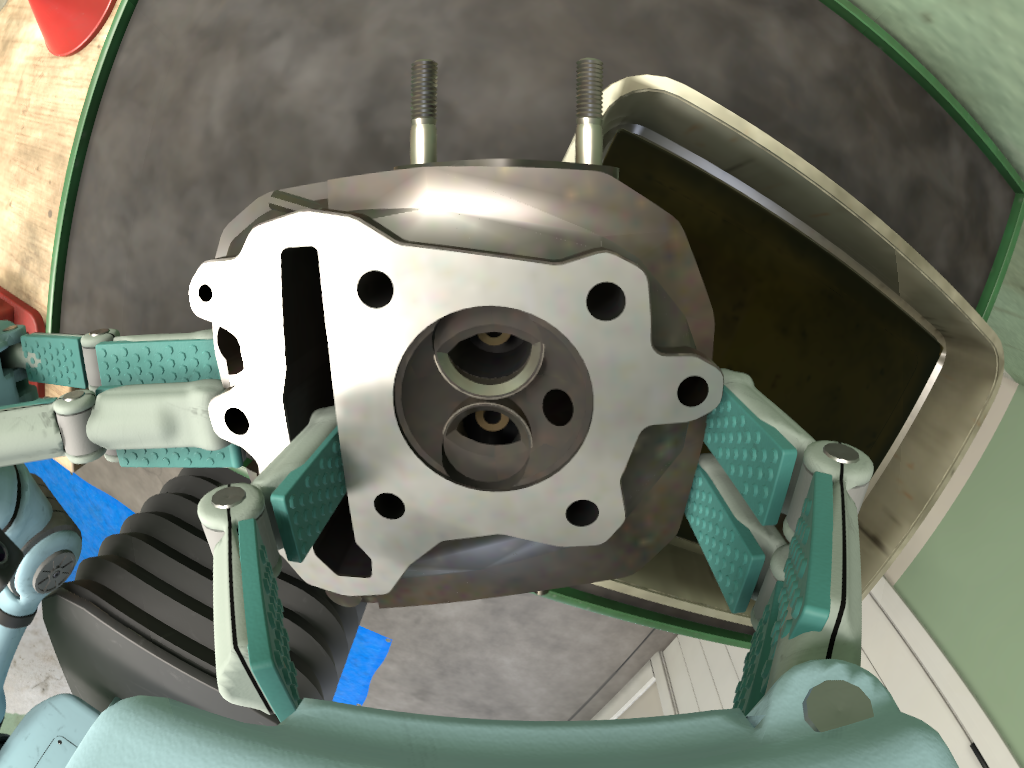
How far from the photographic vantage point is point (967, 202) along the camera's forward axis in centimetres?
23.8

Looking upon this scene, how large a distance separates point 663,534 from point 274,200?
140mm

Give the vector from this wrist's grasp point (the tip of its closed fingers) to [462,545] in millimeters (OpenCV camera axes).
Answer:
(-18, 27, 8)

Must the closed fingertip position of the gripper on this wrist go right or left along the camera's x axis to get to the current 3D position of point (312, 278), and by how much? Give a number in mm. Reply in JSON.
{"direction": "left", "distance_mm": 57}

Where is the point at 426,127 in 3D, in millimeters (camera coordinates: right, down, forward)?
(-22, -67, 117)

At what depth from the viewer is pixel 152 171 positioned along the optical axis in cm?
25.1

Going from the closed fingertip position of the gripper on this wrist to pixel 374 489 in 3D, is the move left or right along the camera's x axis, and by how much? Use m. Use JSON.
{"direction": "left", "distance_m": 0.040}

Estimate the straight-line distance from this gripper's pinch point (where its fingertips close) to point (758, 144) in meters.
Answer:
0.182

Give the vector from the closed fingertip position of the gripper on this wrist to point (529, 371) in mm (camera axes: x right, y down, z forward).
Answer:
(0, -22, -9)

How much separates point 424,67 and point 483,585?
151 millimetres

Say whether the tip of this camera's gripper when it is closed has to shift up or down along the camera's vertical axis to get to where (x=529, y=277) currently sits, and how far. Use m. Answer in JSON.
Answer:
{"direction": "up", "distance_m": 0.042}

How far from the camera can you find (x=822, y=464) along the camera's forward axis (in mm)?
78

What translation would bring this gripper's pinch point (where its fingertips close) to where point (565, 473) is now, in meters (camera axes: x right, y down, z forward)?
(0.009, 0.003, -0.009)

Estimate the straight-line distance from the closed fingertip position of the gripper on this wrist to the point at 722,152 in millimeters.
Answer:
195

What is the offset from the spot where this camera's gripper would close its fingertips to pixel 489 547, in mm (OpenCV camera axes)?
(-10, 28, 9)

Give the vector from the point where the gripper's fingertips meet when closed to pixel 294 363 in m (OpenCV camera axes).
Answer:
(-0.059, -0.024, -0.010)

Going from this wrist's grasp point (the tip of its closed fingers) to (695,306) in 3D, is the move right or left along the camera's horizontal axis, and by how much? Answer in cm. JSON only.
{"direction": "right", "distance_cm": 4.0}

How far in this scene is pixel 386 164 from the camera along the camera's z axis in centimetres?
25.3

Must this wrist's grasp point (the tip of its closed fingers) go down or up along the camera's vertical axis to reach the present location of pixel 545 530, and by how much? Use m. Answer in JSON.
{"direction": "down", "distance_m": 0.019}

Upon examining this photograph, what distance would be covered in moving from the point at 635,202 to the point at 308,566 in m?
0.136
